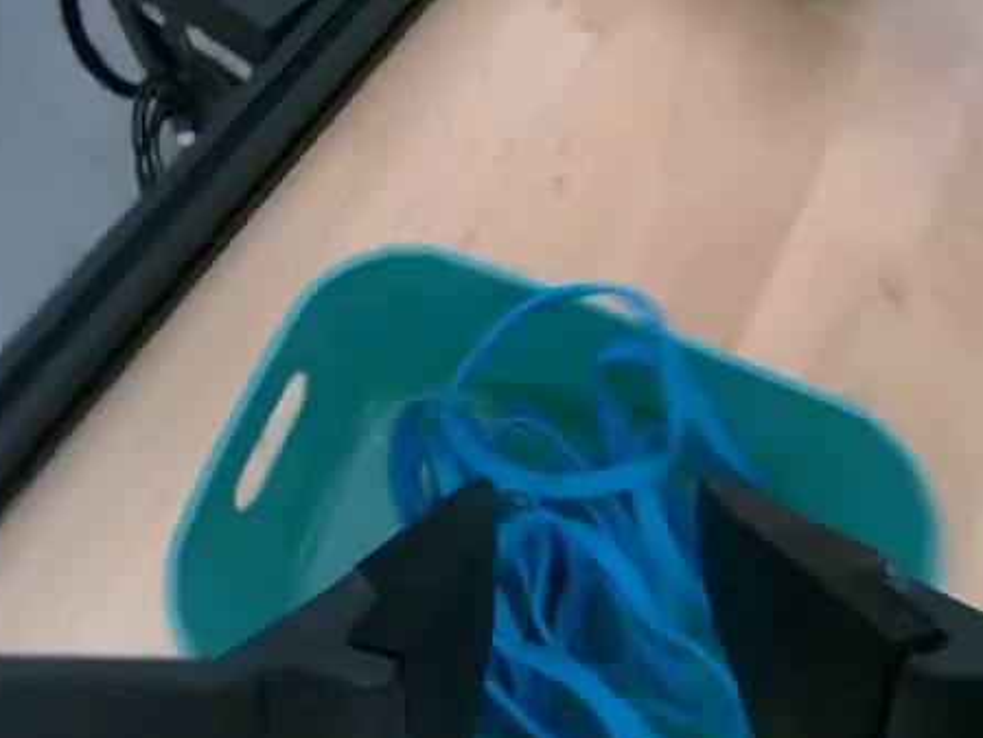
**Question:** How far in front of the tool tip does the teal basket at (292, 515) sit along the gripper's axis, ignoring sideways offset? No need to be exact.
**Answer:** 62 millimeters

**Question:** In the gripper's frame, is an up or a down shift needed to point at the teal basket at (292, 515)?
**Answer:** down

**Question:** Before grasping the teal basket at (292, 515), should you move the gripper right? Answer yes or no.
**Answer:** no

